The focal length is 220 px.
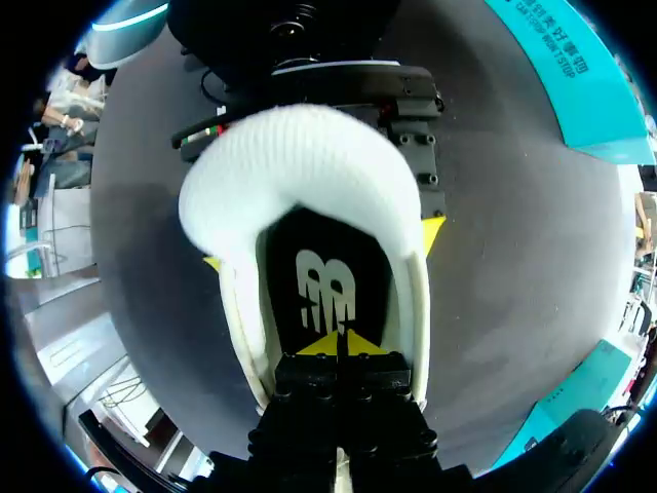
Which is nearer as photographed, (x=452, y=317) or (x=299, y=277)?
(x=299, y=277)

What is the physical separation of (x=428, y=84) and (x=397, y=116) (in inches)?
0.91

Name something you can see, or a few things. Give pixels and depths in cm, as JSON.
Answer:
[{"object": "insole", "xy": [323, 271], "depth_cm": 10.3}]

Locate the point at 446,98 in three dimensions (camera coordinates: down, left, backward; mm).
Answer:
(-126, -84, -128)

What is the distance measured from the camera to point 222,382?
172 millimetres

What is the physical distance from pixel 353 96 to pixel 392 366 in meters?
0.107

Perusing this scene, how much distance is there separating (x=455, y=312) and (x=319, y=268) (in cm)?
12.5

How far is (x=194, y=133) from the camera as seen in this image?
74mm

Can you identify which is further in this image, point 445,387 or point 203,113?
point 445,387

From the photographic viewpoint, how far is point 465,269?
0.498 feet

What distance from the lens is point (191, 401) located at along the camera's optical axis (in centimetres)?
18.2

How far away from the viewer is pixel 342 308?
10.7 centimetres

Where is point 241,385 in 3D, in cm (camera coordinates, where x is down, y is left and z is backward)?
(13.5, 10.3, -17.2)

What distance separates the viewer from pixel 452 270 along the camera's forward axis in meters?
0.152

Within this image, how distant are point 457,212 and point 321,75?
130 mm

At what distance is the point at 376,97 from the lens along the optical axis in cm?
7.3

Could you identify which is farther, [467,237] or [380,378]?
[467,237]

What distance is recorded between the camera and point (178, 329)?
16.2 centimetres
